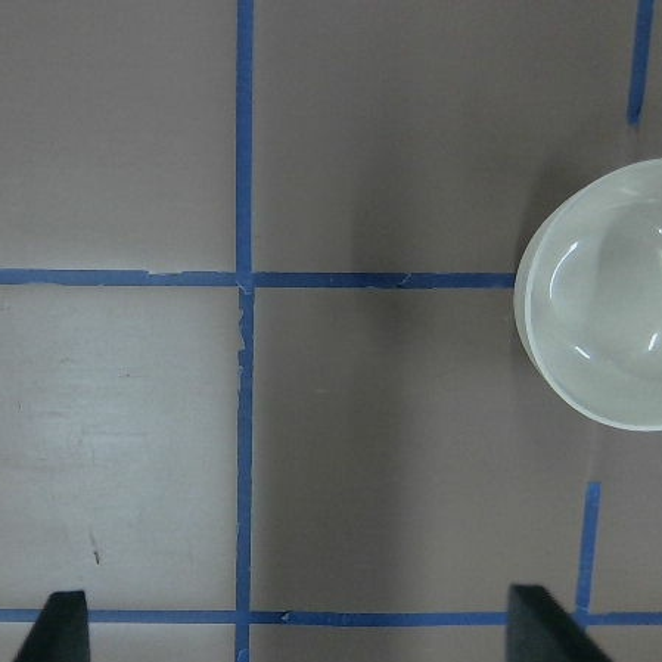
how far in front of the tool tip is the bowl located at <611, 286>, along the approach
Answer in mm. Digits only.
297
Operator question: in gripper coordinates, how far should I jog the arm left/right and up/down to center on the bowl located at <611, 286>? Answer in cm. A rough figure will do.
right 23, up 7
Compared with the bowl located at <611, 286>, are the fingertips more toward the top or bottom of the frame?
bottom
